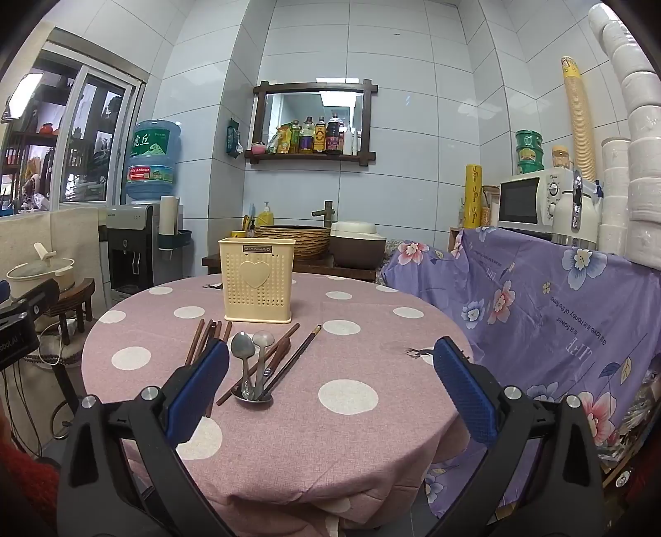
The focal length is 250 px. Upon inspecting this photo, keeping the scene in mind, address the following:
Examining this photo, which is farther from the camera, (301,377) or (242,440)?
(301,377)

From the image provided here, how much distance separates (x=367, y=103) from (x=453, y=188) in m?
0.744

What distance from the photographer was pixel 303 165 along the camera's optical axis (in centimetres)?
143.9

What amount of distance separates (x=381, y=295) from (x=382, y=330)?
9.27 inches

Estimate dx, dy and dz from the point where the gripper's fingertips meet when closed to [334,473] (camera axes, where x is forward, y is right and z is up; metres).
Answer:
(0.038, 0.002, -0.142)

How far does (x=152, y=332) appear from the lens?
370 millimetres

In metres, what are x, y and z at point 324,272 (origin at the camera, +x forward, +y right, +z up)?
(1.057, -0.026, -0.024)

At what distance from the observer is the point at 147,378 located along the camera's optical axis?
0.248 meters

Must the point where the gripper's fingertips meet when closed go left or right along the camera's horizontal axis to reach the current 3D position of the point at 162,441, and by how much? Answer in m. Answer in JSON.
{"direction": "left", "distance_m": 0.046}

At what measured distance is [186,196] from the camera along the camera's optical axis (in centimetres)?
111.3

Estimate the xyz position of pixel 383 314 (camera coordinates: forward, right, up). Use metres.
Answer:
(0.555, 0.118, -0.107)

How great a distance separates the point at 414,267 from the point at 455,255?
328 mm

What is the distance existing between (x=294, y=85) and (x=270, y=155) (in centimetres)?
50.8

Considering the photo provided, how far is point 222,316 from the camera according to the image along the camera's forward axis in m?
0.484

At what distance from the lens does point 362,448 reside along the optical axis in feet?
0.646

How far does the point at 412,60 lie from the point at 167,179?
65.98 inches

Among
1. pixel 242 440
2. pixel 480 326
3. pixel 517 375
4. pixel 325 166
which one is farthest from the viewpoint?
pixel 325 166

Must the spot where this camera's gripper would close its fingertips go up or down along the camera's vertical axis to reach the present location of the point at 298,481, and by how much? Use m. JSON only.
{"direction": "down", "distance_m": 0.143}

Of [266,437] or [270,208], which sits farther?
[270,208]

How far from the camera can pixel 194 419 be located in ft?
0.229

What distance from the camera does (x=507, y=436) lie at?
4.5cm

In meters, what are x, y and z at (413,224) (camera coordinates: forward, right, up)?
(1.459, 0.498, 0.254)

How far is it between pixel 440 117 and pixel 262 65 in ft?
4.136

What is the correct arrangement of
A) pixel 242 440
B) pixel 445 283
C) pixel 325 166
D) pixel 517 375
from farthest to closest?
pixel 325 166 → pixel 445 283 → pixel 517 375 → pixel 242 440

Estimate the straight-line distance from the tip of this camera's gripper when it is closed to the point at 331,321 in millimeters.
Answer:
383

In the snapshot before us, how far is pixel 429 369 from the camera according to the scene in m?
0.336
